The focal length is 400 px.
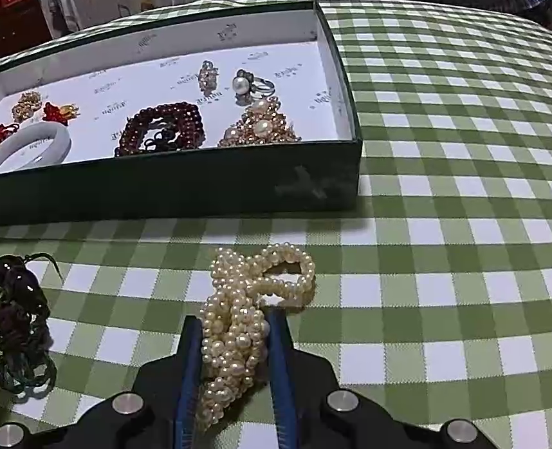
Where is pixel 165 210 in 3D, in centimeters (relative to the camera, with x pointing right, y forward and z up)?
(-4.9, 17.1, 0.6)

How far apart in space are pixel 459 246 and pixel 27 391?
0.179m

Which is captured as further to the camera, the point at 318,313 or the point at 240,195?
the point at 240,195

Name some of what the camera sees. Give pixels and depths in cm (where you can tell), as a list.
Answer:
- pearl necklace [245,305]
- tray [121,192]: 16.3 cm

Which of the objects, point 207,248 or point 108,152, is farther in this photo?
point 108,152

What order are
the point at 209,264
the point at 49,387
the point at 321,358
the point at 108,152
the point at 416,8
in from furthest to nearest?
the point at 416,8
the point at 108,152
the point at 209,264
the point at 49,387
the point at 321,358

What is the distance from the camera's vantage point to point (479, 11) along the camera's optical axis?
1.476 ft

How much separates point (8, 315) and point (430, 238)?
176 millimetres

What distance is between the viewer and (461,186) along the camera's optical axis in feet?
0.571

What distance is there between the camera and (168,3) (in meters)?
0.590

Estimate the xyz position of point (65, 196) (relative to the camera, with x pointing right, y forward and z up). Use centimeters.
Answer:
(-9.7, 16.5, 1.3)

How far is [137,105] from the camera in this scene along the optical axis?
0.839 ft

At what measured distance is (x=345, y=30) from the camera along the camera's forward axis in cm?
32.7

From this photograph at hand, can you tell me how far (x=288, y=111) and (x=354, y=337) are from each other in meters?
0.145

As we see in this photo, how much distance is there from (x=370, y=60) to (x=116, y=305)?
24.7cm

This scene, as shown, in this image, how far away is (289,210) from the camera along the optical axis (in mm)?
171

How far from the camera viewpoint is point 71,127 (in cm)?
25.0

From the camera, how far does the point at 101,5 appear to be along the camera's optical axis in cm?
95.7
